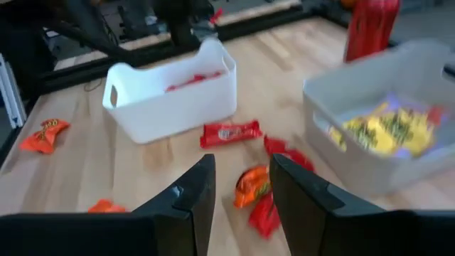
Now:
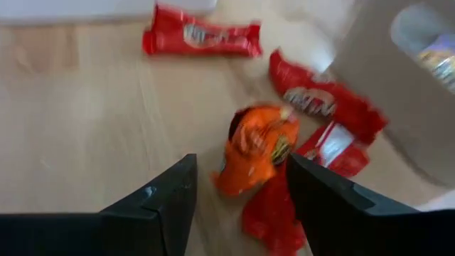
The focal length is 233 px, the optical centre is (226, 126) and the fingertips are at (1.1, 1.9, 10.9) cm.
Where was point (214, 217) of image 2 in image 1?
[236, 221]
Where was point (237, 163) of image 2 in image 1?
[239, 195]
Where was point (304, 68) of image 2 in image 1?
[281, 142]
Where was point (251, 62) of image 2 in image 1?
[255, 140]
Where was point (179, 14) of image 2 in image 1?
[215, 126]
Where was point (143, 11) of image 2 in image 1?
[199, 124]
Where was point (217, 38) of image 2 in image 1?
[235, 133]
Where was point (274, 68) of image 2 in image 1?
[265, 144]
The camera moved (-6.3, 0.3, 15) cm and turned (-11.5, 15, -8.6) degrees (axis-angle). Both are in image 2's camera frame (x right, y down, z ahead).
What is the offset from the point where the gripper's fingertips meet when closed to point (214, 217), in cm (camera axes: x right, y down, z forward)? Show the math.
Match in image 1: (236, 221)
Lens distortion: small
With the camera's turn undone = (236, 221) rotated by (11.5, -15, 8.6) degrees = (165, 168)
Disparity in x = 165 − 214 = -49 px
Pixels from centre = 165 − 226 = -61 px
Depth = (focal length × move right − pixels from centre × move ahead) ÷ disparity = (233 × (-6.3) − (-61) × 15) ÷ (-49) = (-1467.9 − (-915)) ÷ (-49) = -552.9 ÷ (-49) = 11.3 cm
Right of the camera = (x − centre x) × depth ÷ focal length = (214 − 226) × 11.3 ÷ 233 = -0.6 cm
Down from the camera = (y − centre y) × depth ÷ focal length = (217 − 126) × 11.3 ÷ 233 = 4.4 cm
Offset = (right, down, depth) − fingertips = (-0.6, 4.4, 11.3) − (1.1, 1.9, 10.9) = (-1.7, 2.5, 0.4) cm
Would the fingertips close on that exact spot? no
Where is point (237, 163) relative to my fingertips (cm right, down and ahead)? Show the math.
Match in image 1: (239, 195)
Lens distortion: small
With the camera's turn undone = (239, 195) rotated by (11.5, -15, 8.6) degrees = (171, 144)
Disparity in x = 171 − 237 = -66 px
Pixels from centre = 171 − 226 = -55 px
Depth = (focal length × move right − pixels from centre × move ahead) ÷ disparity = (233 × (-6.3) − (-55) × 15) ÷ (-66) = (-1467.9 − (-825)) ÷ (-66) = -642.9 ÷ (-66) = 9.7 cm
Right of the camera = (x − centre x) × depth ÷ focal length = (237 − 226) × 9.7 ÷ 233 = 0.5 cm
Down from the camera = (y − centre y) × depth ÷ focal length = (163 − 126) × 9.7 ÷ 233 = 1.5 cm
Offset = (right, down, depth) − fingertips = (0.5, 1.5, 9.7) − (1.1, 1.9, 10.9) = (-0.6, -0.4, -1.2) cm
Would the fingertips close on that exact spot? yes
